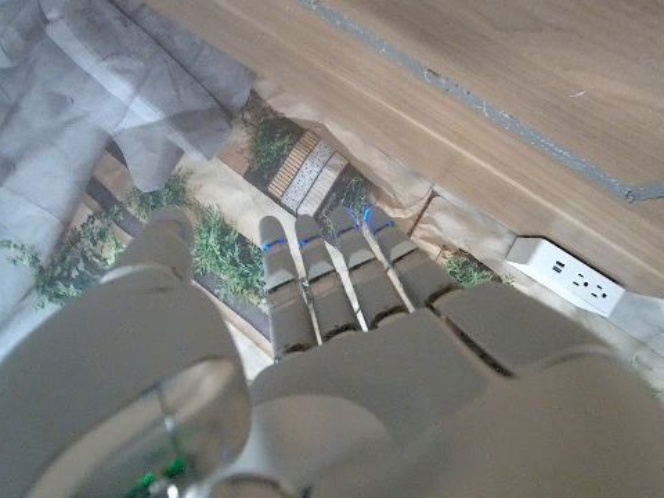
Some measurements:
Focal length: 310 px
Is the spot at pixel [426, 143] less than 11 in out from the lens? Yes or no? no
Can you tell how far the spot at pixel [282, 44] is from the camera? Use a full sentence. Seen from the camera, the spot at pixel [282, 44] lies at a depth of 14.6 in.
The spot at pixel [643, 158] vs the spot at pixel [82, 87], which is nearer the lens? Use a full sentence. For the spot at pixel [643, 158] versus the spot at pixel [82, 87], closer to the camera is the spot at pixel [643, 158].
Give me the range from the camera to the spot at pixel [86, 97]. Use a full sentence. From the viewpoint of this photo, the spot at pixel [86, 97] is 22.2 in away.
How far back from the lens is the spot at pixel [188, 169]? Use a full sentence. Seen from the camera, the spot at pixel [188, 169] lies at a depth of 20.7 in.
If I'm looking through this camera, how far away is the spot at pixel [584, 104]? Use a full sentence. The distance between the lens and the spot at pixel [584, 104] is 7.6 in.
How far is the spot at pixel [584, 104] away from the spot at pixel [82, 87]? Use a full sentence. Measured point to point, the spot at pixel [584, 104] and the spot at pixel [82, 87] are 28.5 in apart.
